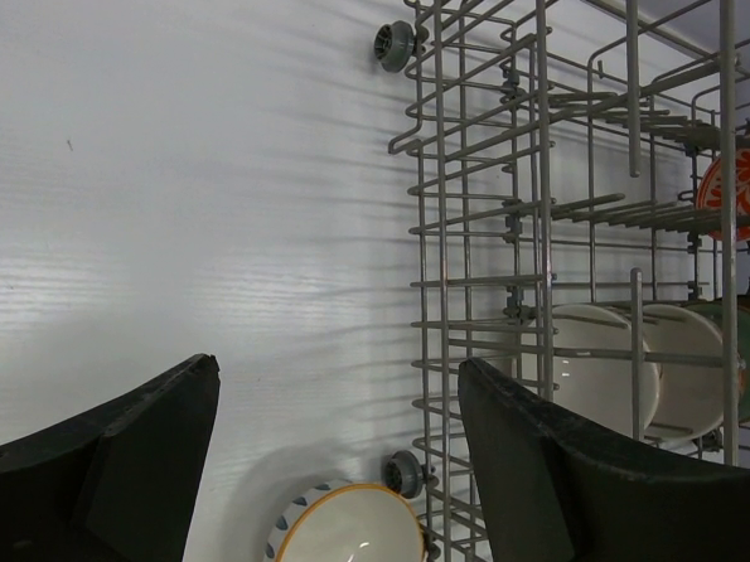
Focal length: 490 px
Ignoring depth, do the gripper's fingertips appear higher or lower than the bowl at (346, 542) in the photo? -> higher
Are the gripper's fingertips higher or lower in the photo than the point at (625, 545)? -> higher
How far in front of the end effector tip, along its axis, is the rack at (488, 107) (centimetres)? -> 34
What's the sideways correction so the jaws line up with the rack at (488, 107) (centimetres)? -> 12 to the right
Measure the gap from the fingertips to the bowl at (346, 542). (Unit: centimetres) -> 24
